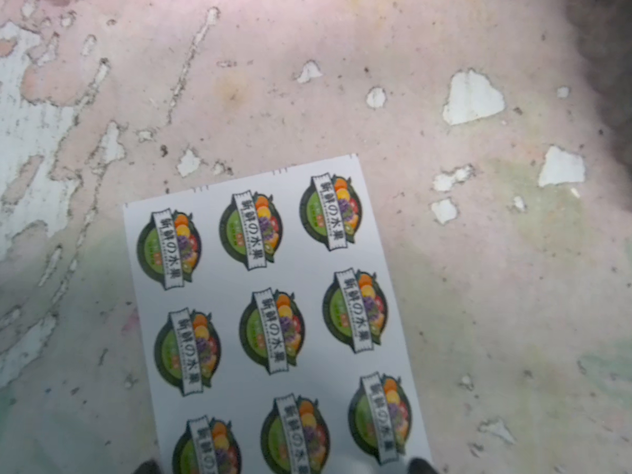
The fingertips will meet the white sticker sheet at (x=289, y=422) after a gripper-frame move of 0.2cm right, 0.6cm up and 0.8cm forward.
